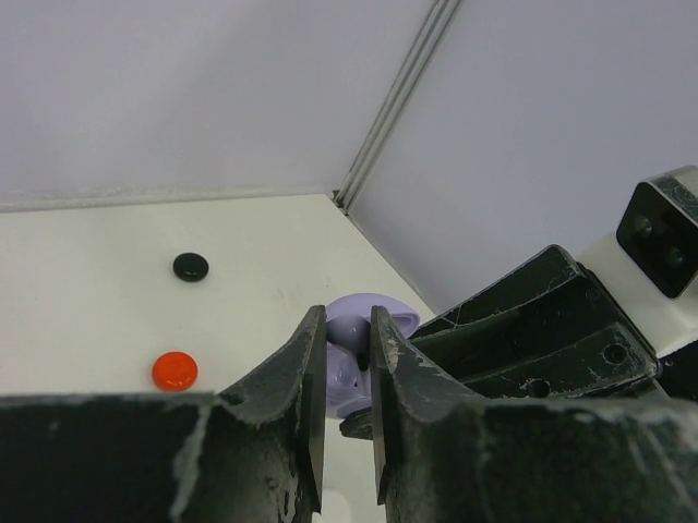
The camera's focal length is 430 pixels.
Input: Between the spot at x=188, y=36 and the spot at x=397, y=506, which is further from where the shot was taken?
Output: the spot at x=188, y=36
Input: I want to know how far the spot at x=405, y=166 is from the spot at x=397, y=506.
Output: around 85.6 centimeters
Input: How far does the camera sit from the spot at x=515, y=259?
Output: around 76.0 centimeters
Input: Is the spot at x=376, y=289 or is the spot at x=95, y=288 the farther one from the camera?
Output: the spot at x=376, y=289
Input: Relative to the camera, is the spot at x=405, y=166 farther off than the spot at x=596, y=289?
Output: yes
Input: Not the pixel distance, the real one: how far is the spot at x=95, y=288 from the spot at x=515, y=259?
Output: around 65.5 centimeters
